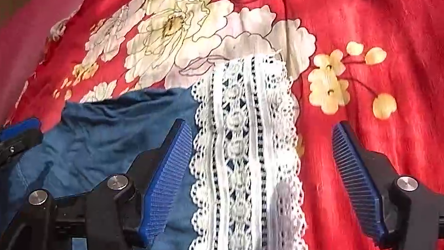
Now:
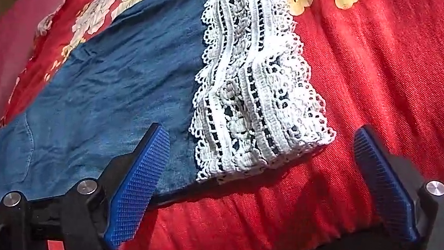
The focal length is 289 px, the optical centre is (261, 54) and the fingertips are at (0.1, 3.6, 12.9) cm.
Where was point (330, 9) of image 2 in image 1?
[367, 117]
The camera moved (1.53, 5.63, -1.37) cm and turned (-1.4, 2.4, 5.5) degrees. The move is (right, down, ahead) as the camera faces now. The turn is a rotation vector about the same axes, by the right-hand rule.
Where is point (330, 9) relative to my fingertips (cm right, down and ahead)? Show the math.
Same point in image 1: (367, 117)
Lens distortion: small
Corrected for the turn = (367, 117) rotated by (1.4, -2.4, -5.5) degrees = (358, 99)
Parallax in y = 99 - 9 = 90 px
Pixels from centre = 99 - 54 = 45 px
Depth = (focal length * move down - pixels from centre * move ahead) / parallax = (289 * 5.63 - 45 * (-1.37)) / 90 = (1627.07 - (-61.65)) / 90 = 1688.72 / 90 = 18.8 cm
Right of the camera = (x - centre x) * depth / focal length = (330 - 261) * 18.8 / 289 = 4.5 cm
Down from the camera = (y - centre y) * depth / focal length = (9 - 54) * 18.8 / 289 = -2.9 cm
From the fingertips = (right, down, depth) - fingertips = (4.5, -2.9, 18.8) - (0.1, 3.6, 12.9) = (4.4, -6.5, 5.9) cm
Would the fingertips close on that exact spot? no
